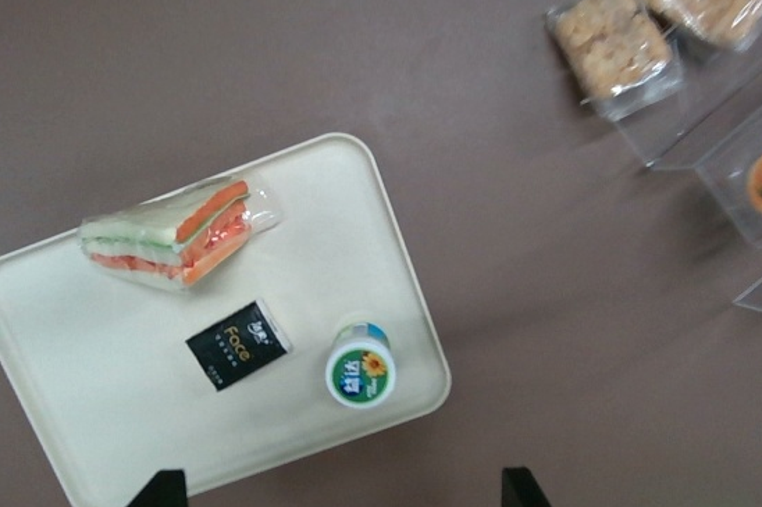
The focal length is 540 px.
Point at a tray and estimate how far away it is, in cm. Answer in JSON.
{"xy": [99, 402], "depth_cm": 50.1}
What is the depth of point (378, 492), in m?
0.52
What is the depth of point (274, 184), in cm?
47.1
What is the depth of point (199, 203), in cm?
41.5
